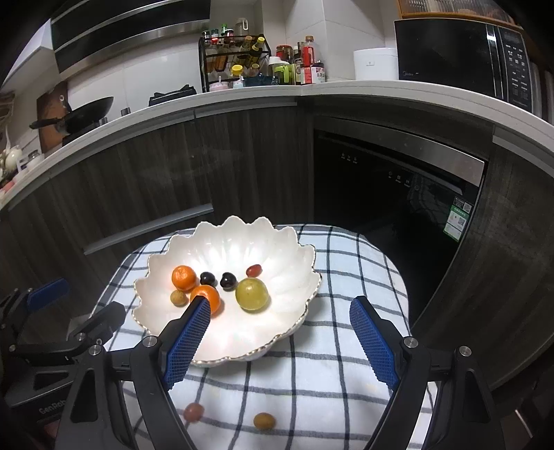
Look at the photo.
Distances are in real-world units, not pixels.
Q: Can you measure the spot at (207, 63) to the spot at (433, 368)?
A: approx. 1204mm
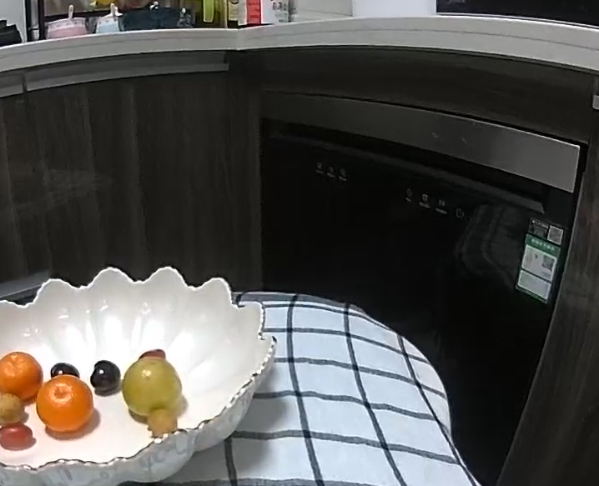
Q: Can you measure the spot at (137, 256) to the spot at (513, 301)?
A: approx. 643mm
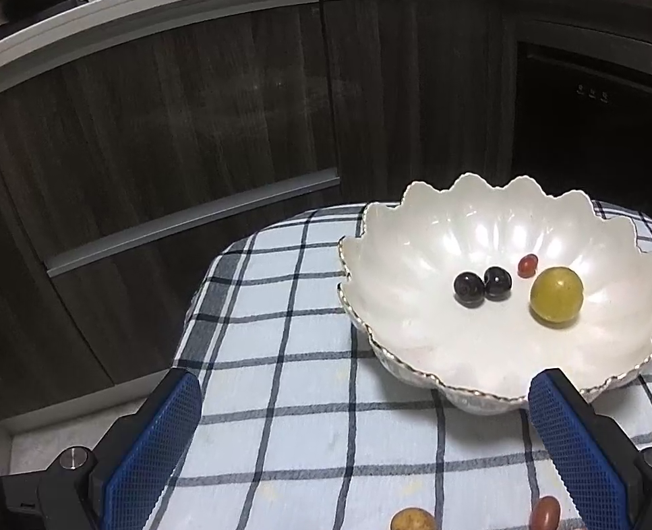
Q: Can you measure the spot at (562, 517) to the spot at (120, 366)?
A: approx. 866mm
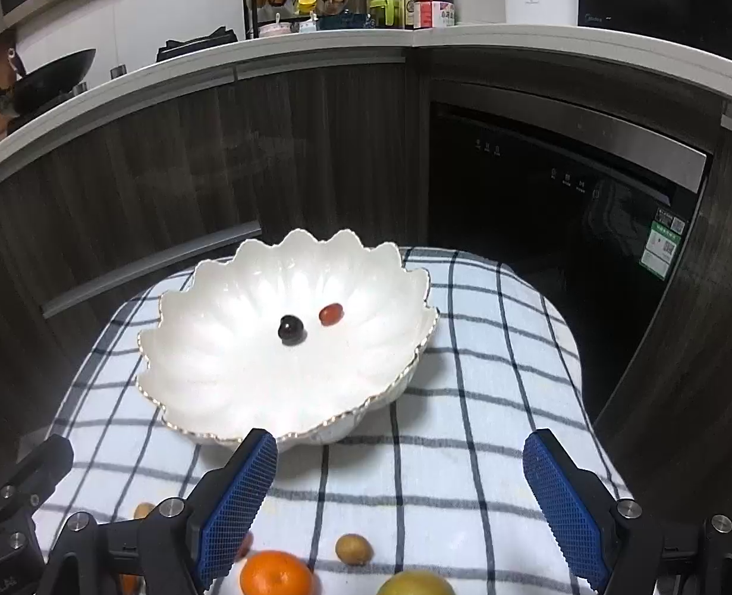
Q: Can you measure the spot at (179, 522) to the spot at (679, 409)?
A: approx. 562mm
